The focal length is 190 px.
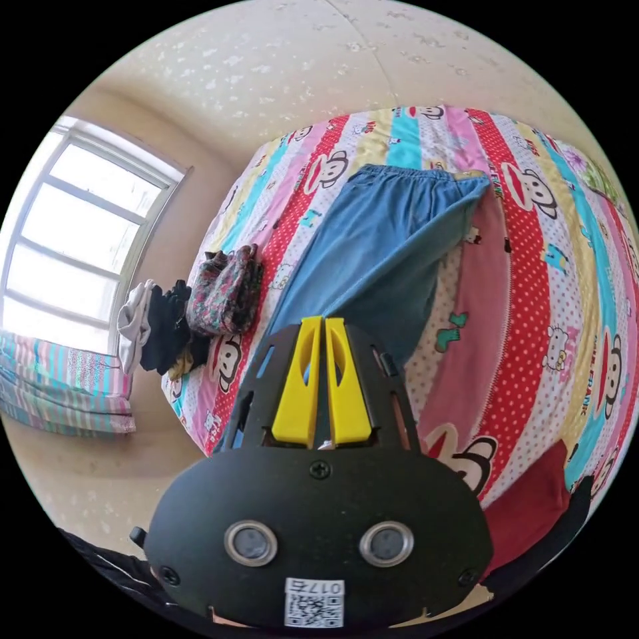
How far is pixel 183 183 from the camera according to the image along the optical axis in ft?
2.419

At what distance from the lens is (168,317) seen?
0.424m
